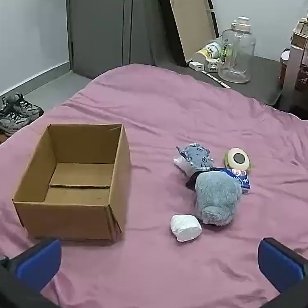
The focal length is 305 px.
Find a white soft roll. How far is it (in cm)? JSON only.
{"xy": [185, 227], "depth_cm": 45.9}
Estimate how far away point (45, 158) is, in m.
0.549
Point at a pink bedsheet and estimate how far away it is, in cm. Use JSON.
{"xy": [286, 181], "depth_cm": 60.4}
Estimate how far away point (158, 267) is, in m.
0.442
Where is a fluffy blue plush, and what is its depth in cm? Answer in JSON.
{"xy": [217, 197], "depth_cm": 47.5}
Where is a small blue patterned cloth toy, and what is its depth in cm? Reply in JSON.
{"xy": [194, 157], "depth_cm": 53.7}
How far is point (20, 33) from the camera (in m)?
1.480
